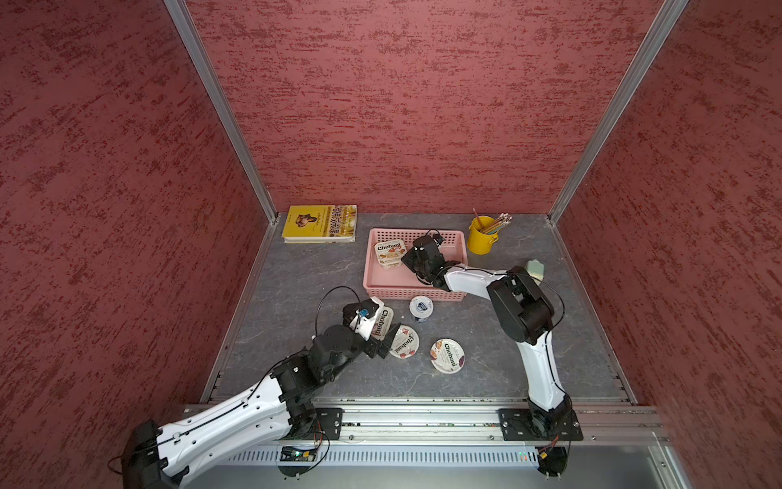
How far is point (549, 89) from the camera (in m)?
0.872
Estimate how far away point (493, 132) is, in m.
0.979
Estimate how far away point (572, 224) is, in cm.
115.3
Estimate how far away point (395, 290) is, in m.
0.939
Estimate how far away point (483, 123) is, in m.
0.955
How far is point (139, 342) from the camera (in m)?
0.636
